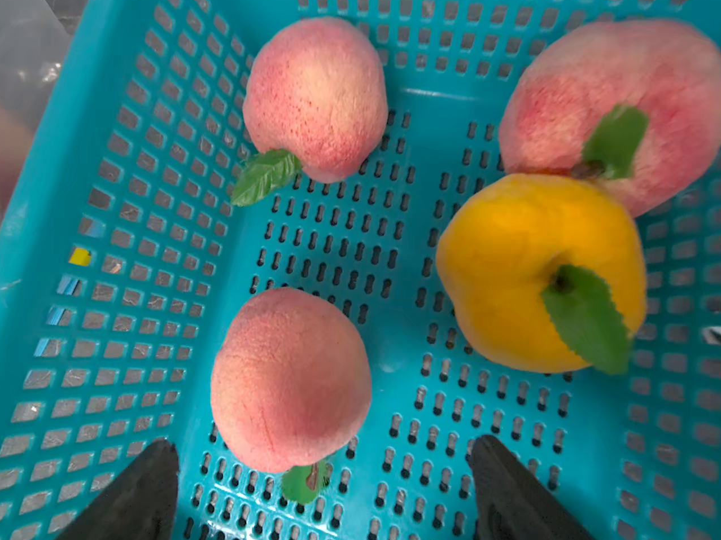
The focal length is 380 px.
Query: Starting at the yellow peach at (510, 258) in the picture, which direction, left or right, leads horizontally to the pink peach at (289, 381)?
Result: left
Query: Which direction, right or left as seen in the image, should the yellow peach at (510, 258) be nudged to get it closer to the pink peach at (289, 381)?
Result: left
